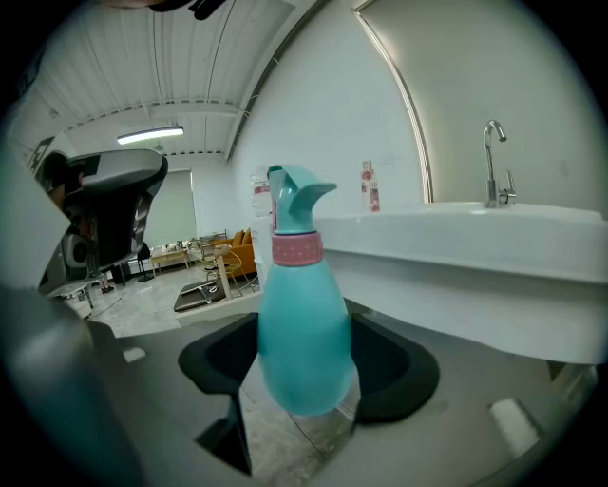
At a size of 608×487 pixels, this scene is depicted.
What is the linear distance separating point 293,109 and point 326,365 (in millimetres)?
1501

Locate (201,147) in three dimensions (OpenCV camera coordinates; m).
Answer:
(-2.535, -2.355, 2.723)

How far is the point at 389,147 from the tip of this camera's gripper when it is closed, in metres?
0.718

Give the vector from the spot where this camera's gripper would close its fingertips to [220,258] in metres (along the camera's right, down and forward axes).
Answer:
(-0.471, 0.035, 0.648)

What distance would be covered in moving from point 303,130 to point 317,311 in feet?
4.009

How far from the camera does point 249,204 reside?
2331mm

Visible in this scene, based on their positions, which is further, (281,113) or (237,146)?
(237,146)

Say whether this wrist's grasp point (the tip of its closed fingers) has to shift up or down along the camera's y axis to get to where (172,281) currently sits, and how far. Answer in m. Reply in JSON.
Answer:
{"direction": "down", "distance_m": 0.707}

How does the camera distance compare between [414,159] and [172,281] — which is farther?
[172,281]

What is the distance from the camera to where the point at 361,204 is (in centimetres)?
68.9

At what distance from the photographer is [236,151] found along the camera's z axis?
109.08 inches

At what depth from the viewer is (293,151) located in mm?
1074

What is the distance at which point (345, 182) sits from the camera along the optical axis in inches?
29.16

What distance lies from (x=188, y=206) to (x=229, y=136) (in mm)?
2043

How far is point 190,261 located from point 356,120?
4.283 m

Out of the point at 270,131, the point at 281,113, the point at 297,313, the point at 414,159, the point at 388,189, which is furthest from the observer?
the point at 270,131

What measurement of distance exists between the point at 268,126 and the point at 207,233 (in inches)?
120.64

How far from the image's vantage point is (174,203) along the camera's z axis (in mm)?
2895

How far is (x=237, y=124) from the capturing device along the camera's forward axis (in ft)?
6.669

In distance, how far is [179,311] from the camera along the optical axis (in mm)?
588

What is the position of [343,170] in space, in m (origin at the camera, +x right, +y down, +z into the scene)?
(0.217, -0.400, 0.733)

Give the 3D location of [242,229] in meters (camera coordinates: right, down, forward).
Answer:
(-1.412, -0.303, 3.138)

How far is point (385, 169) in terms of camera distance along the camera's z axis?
549 mm

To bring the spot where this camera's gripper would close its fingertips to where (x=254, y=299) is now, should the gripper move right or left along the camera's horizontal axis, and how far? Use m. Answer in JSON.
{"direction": "left", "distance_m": 0.103}

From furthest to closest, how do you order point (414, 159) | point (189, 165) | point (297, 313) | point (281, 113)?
point (189, 165)
point (281, 113)
point (414, 159)
point (297, 313)

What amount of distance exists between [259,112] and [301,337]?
239.1cm

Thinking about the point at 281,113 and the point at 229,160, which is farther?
the point at 229,160
